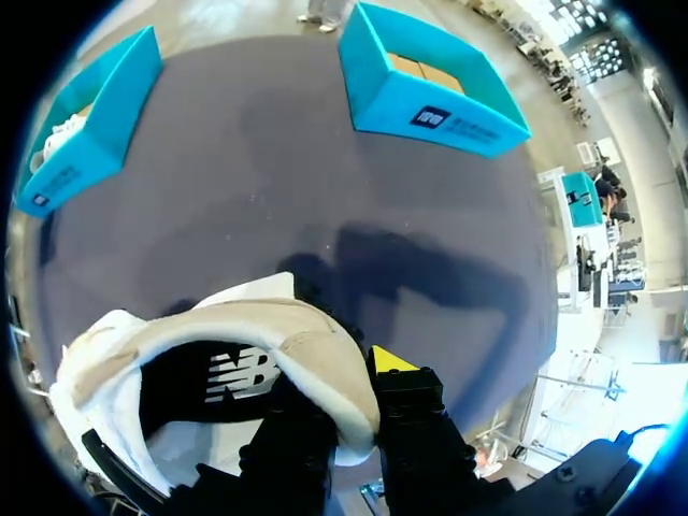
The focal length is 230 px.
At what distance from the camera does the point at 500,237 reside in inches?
17.08

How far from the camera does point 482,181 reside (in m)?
0.429

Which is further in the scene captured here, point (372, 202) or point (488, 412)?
point (488, 412)

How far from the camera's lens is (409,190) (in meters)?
0.356

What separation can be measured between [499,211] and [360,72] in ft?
1.347

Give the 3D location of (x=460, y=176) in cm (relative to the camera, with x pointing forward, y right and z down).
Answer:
(40.4, 20.7, -17.8)

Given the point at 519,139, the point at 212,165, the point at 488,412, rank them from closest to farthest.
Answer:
the point at 212,165
the point at 519,139
the point at 488,412

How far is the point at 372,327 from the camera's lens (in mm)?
316

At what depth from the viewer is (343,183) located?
12.50 inches

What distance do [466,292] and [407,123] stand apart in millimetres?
317

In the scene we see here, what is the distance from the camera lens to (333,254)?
30.5cm

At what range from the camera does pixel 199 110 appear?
24.1 cm

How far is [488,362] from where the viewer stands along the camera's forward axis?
1.307ft

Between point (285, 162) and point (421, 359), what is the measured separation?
1.220 feet

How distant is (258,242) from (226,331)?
0.223 meters

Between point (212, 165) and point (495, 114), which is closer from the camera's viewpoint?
point (212, 165)

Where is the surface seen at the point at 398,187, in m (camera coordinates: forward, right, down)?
(0.349, 0.063, -0.124)

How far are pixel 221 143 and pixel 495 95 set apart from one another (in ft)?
1.993

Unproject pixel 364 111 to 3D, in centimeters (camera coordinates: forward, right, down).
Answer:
(28.7, 0.9, -23.2)

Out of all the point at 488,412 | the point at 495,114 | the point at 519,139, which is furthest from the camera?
the point at 488,412

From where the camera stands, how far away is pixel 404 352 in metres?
0.330

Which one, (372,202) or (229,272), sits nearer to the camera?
(229,272)

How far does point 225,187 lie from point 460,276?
0.407 m
